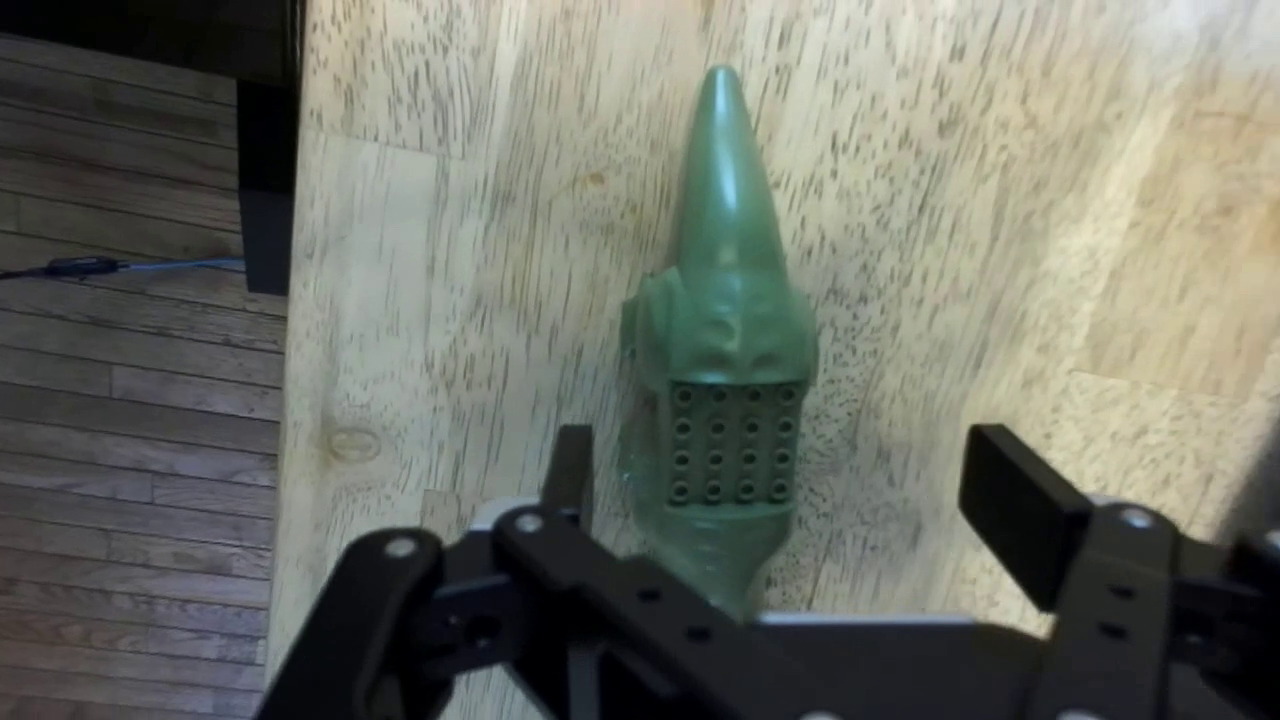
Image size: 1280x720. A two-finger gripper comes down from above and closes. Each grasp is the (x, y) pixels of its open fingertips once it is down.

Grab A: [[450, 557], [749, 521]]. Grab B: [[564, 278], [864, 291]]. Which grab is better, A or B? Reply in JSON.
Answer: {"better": "B", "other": "finger_hits_object"}

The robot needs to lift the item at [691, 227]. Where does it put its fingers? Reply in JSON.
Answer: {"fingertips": [[591, 318], [834, 324]]}

